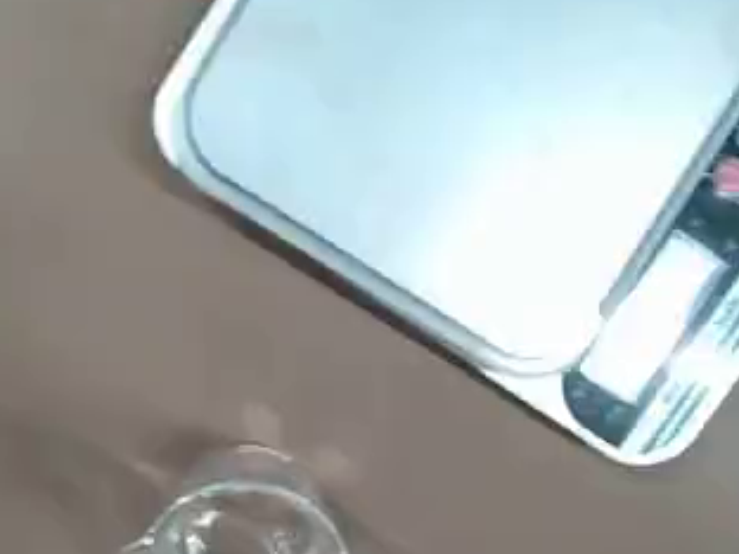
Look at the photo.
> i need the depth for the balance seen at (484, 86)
28.4 cm
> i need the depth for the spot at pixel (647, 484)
32.4 cm
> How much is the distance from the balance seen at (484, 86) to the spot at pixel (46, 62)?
14.1 cm
